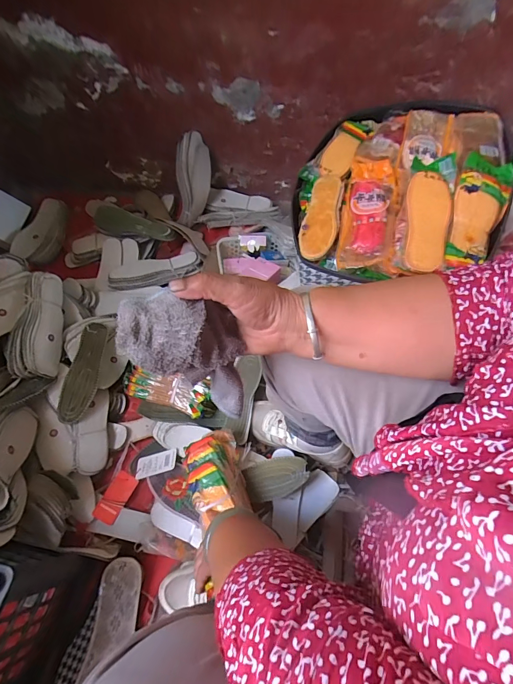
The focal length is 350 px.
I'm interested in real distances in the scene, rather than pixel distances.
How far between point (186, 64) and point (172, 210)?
1.204 ft

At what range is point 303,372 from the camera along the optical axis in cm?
37.5

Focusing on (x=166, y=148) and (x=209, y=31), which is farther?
(x=166, y=148)

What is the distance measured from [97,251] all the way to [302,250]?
637 mm

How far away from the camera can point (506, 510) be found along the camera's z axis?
0.462 ft

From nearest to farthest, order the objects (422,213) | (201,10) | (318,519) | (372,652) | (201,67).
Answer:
(372,652), (422,213), (318,519), (201,10), (201,67)

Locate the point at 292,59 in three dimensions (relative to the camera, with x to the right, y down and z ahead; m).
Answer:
(0.083, -0.652, 0.811)

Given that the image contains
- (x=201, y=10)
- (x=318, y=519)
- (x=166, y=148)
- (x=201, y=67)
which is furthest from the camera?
(x=166, y=148)

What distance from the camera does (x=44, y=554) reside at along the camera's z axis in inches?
22.90

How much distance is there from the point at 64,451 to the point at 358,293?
667 millimetres

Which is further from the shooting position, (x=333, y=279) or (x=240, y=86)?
(x=240, y=86)

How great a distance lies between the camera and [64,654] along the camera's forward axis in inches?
22.66

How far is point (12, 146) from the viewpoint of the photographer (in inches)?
39.54

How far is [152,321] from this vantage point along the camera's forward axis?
10.76 inches

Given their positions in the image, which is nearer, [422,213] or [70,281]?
[422,213]

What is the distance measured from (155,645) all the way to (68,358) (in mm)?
636

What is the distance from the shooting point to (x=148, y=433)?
76.6 centimetres

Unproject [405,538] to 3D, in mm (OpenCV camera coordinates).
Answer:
(82, 109, 194)

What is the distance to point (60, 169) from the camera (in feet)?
3.53

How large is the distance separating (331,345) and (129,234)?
0.83 meters

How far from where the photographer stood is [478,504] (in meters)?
0.15

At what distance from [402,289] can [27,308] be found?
755mm

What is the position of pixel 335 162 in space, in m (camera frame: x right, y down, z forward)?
(0.159, -0.360, 0.706)
